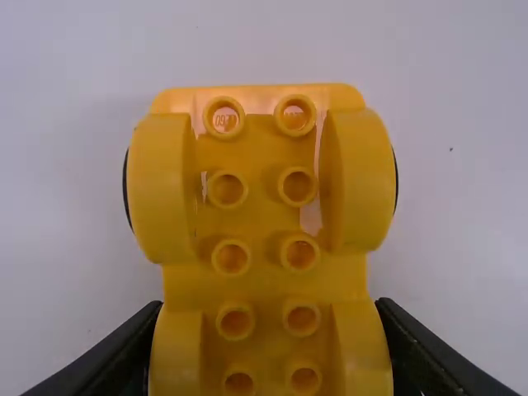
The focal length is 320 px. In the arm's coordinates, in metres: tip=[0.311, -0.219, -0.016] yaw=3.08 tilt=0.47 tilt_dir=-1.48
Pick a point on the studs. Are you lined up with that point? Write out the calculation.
Studs: at (232, 258)
Going straight down, the gripper lands at: (272, 317)
Gap right in the picture ≈ -0.008 m
Gap up in the picture ≈ 0.022 m
Picture right, in the arm's axes = (cos(yaw), sin(yaw)) = (cos(3.08), sin(3.08)) = (-0.998, 0.062)
Picture up, in the arm's axes = (-sin(yaw), cos(yaw)) = (-0.062, -0.998)
Move = gap right · picture right + gap up · picture up = -0.008 · (-0.998, 0.062) + 0.022 · (-0.062, -0.998) = (0.007, -0.022) m
Goal = tip + move = (0.311, -0.219) + (0.007, -0.022) = (0.318, -0.241) m
Length of the move = √(0.007² + (-0.022)²) = 0.023 m
Lined up (within 0.02 m)? 0.023 ≥ 0.02, so no
